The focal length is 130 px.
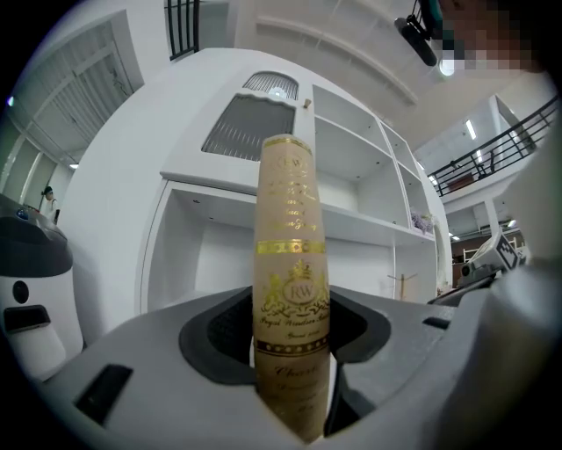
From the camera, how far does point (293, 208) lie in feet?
0.241

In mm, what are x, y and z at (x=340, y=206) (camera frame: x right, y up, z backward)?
(267, 83, -583)

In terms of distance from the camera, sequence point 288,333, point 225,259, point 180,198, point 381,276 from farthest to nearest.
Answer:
point 381,276
point 225,259
point 180,198
point 288,333

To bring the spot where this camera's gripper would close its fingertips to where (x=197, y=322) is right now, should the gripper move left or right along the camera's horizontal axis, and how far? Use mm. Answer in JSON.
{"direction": "left", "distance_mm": 42}

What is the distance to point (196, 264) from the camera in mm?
367

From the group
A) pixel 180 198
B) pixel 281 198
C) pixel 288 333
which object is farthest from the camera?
pixel 180 198

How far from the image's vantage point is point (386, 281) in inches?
22.71

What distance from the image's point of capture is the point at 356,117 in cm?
53.8

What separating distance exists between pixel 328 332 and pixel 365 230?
1.307ft

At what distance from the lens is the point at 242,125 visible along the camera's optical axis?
0.844ft

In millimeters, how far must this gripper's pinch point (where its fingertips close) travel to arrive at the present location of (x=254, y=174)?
193

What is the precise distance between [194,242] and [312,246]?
1.258ft

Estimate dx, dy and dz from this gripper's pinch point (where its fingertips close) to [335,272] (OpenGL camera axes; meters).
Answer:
(0.206, -0.147, -0.393)

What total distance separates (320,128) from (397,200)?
1.268 feet

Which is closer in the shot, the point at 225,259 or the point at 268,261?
the point at 268,261

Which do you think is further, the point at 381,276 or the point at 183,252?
the point at 381,276

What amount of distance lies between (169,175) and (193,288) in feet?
1.140

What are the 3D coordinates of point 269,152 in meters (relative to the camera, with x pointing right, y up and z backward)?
(-0.010, 0.055, -0.094)

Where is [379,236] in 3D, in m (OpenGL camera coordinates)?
(0.369, -0.049, -0.438)

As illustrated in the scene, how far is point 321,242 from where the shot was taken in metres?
0.075

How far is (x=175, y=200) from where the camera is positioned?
0.692ft

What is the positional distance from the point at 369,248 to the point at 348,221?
1.321 feet

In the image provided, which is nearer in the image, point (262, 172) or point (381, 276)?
point (262, 172)

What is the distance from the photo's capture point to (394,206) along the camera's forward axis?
41.9 cm

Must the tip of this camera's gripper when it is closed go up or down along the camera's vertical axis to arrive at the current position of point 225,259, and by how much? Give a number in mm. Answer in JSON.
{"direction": "down", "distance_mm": 65}

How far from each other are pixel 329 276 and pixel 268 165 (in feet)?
1.693

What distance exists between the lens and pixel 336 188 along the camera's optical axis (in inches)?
23.70
